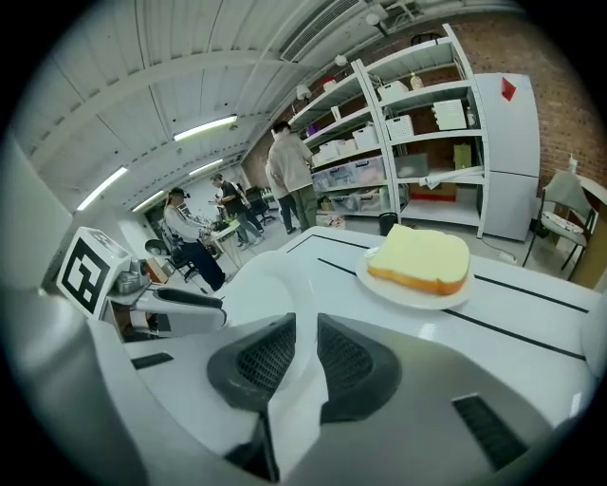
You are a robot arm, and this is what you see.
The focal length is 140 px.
Of the point at (x=179, y=262) and the point at (x=340, y=221), the one in front from the camera's view is the point at (x=340, y=221).
From the lens, the point at (x=217, y=135) is about 9.2 feet away.
Out of the point at (x=334, y=147) and the point at (x=244, y=250), the one further from the camera is the point at (x=244, y=250).
